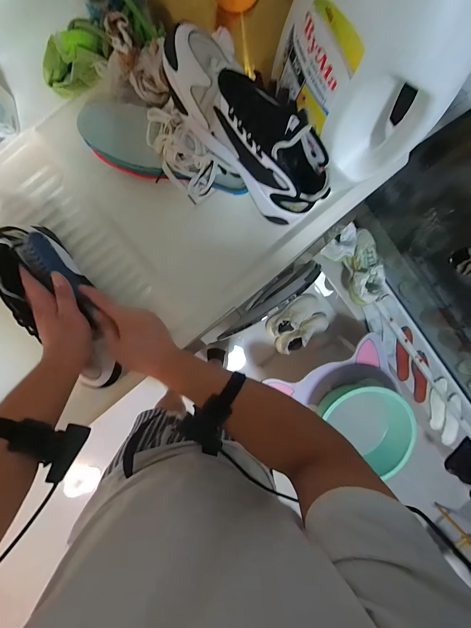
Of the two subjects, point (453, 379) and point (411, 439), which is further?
point (453, 379)

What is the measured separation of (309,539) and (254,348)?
1244 millimetres

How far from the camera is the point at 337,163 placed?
15.72 inches

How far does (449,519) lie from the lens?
1.753m

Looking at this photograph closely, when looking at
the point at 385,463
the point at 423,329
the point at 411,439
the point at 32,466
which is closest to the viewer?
the point at 32,466

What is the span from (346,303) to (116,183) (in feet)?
3.866

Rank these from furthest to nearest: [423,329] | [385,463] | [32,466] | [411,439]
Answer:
[423,329] → [385,463] → [411,439] → [32,466]

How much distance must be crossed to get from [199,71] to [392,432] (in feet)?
4.337

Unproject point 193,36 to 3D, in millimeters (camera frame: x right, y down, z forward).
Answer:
(-51, -340, 338)

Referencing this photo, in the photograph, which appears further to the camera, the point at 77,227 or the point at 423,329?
the point at 423,329

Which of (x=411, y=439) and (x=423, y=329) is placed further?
(x=423, y=329)

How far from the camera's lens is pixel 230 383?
39.0cm

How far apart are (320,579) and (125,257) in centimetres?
50.0

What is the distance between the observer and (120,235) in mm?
498

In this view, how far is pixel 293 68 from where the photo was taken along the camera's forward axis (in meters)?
0.355

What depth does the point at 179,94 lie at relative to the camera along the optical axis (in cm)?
36.5

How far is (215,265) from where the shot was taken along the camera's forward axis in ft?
1.688

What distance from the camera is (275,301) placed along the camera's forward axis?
2.583 feet

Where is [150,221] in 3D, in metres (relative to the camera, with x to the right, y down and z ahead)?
(-0.153, -0.166, 0.495)

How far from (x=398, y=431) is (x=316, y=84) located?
48.06 inches

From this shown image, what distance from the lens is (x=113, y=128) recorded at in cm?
43.3

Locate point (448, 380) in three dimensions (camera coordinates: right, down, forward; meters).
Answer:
(1.130, 0.354, 1.462)

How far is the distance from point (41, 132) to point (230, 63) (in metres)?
0.348
